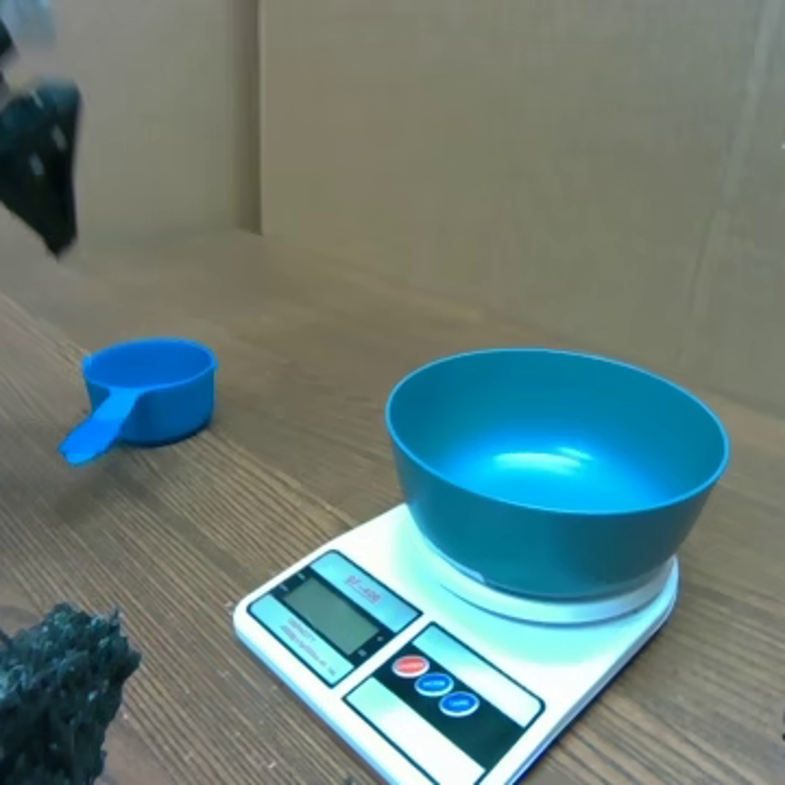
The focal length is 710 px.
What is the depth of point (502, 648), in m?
0.316
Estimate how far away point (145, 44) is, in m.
0.890
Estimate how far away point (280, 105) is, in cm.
95.1
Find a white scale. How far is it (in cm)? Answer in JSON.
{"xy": [448, 672], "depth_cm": 30.4}
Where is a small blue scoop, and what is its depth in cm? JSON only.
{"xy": [162, 391], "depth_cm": 47.1}
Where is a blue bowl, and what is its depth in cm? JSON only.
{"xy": [559, 450], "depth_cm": 42.3}
